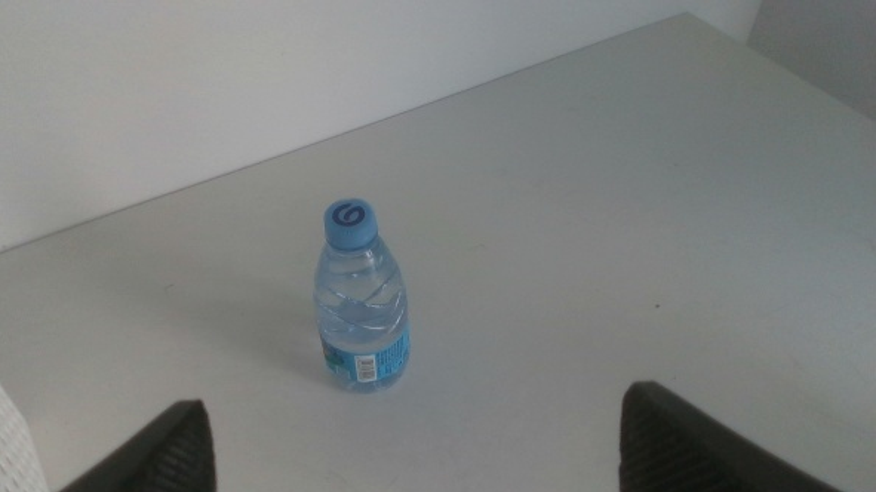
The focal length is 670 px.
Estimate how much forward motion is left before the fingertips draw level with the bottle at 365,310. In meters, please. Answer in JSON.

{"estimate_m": 0.292}

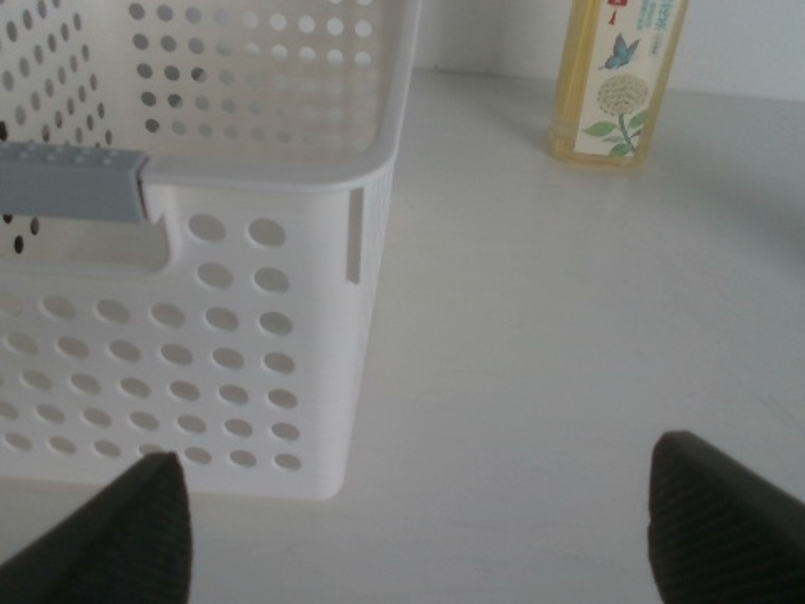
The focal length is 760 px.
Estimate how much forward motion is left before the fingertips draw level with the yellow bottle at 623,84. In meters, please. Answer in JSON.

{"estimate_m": 0.366}

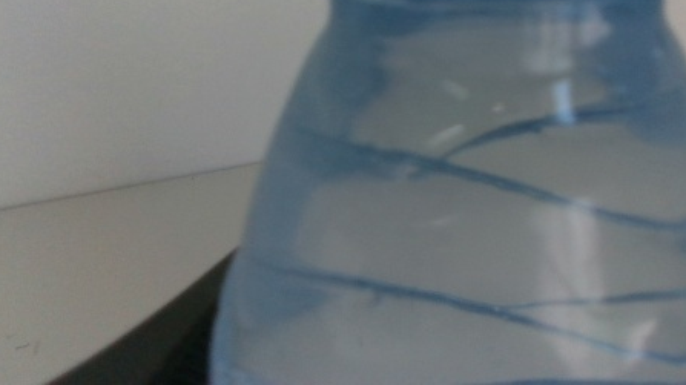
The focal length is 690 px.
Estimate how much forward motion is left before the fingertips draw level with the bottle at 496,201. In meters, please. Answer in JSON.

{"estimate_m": 0.148}

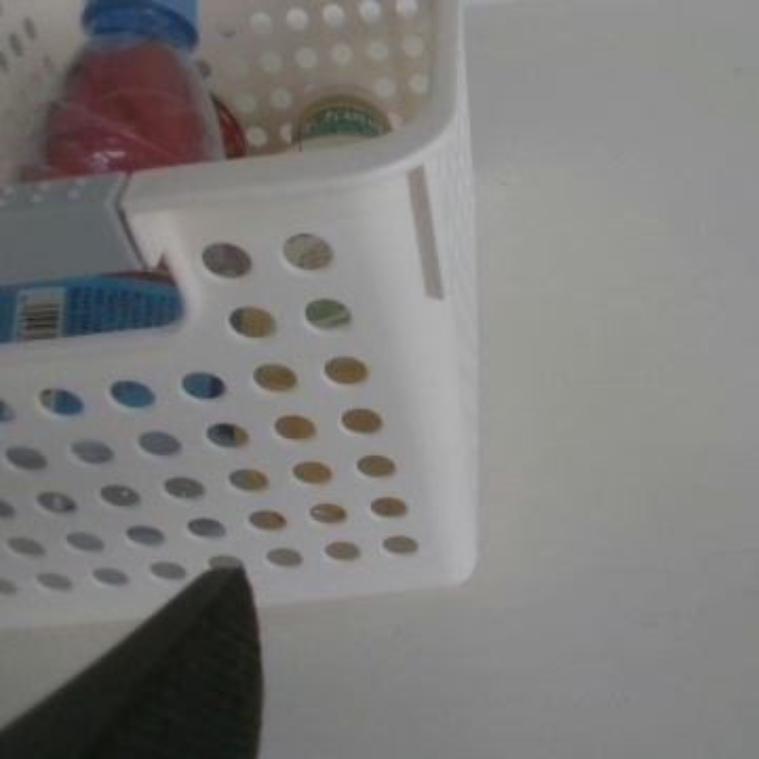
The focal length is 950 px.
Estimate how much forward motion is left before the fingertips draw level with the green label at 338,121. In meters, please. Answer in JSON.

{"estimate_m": 0.275}

